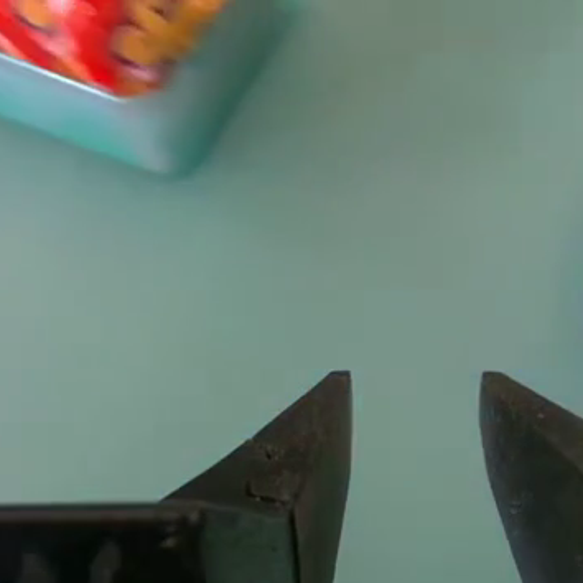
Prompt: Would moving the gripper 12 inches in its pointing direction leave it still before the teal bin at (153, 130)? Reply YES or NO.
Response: NO

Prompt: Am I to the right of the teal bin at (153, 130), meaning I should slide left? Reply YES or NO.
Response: YES

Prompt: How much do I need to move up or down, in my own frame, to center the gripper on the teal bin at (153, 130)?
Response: up: 1.8 inches

